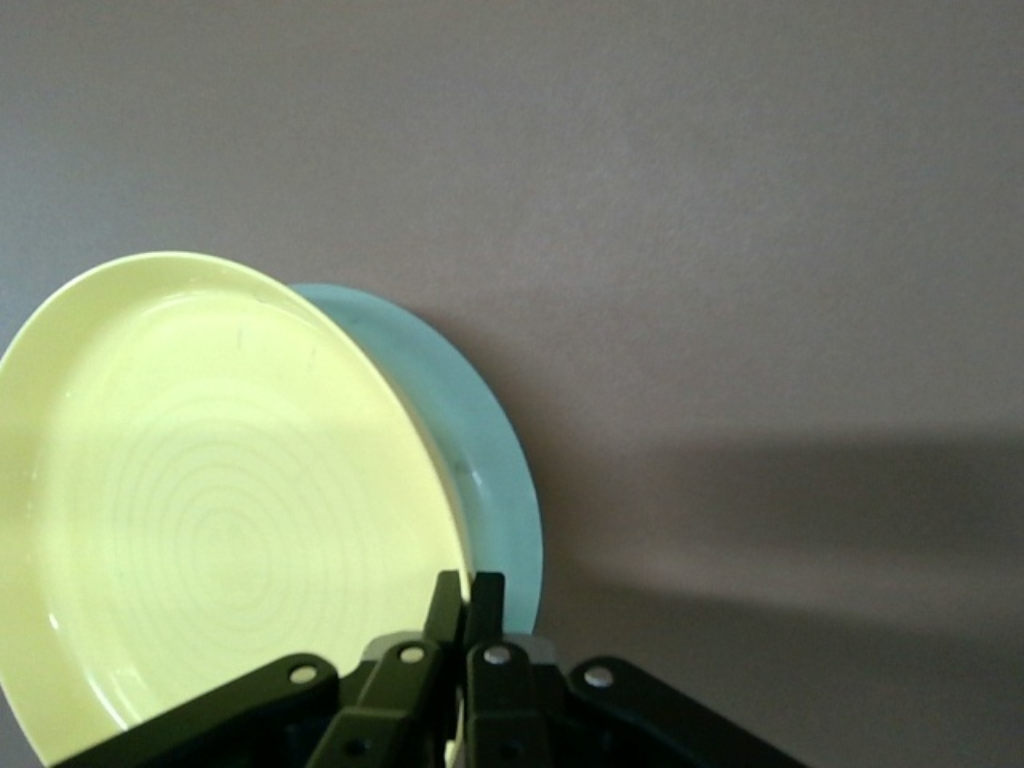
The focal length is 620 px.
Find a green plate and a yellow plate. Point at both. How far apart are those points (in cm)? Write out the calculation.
Green plate: at (488, 464), depth ~ 19.2 cm
Yellow plate: at (210, 498), depth ~ 19.8 cm
Gap across the image ~ 9.0 cm
Depth gap = 19.8 - 19.2 = 0.6 cm
Straight-line distance = sqrt(gap across the image**2 + depth gap**2) = sqrt(9.0**2 + 0.6**2) = 9.0 cm
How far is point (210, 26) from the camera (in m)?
0.237
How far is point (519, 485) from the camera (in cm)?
19.5
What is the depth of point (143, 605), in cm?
21.1
